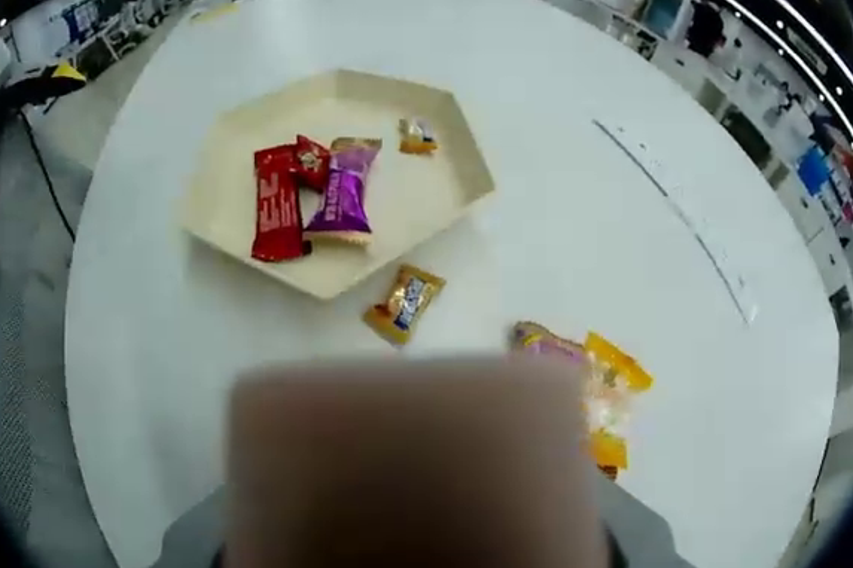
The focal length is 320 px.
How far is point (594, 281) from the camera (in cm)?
18.6
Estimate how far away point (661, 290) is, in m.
0.187
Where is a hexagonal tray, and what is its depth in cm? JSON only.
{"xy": [417, 194], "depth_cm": 20.2}
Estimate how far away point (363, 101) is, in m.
0.248
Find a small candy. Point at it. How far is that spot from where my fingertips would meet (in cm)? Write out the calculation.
Where the fingertips would meet: pixel (440, 390), depth ~ 12.8 cm
Small candy: pixel (395, 318), depth ~ 15.9 cm
Ahead = object depth - fingertip depth = 15.9 - 12.8 = 3.1 cm
Right of the fingertips ~ -2.1 cm
Down from the fingertips ~ -2.6 cm
Total distance = sqrt(ahead**2 + right**2 + down**2) = sqrt(3.1**2 + (-2.1)**2 + (-2.6)**2) = 4.6 cm
